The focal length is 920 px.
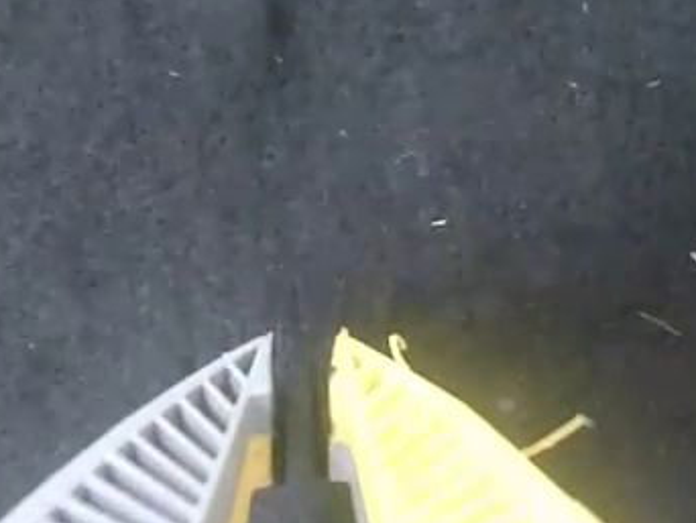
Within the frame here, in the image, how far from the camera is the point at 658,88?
12.8 cm

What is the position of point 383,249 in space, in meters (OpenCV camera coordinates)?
(0.005, -0.002, 0.133)

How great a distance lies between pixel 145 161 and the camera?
0.455 ft

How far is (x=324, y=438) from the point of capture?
5.27 inches

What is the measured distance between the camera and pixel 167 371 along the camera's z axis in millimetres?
138

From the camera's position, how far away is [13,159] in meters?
0.14

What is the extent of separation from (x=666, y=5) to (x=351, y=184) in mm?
51

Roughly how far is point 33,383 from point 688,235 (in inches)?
3.84

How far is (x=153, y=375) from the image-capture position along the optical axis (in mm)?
138

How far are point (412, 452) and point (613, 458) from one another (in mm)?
39

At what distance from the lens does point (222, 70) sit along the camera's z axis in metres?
0.14

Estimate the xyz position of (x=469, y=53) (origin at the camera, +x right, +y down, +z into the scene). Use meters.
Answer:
(0.017, -0.030, 0.132)

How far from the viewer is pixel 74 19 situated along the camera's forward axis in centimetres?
14.1

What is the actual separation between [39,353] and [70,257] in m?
0.01

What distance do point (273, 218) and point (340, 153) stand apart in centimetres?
1.4

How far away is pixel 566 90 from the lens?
13.0 cm

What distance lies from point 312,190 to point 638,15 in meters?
0.05

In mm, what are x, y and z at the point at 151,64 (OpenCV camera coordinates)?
(-29, -30, 139)
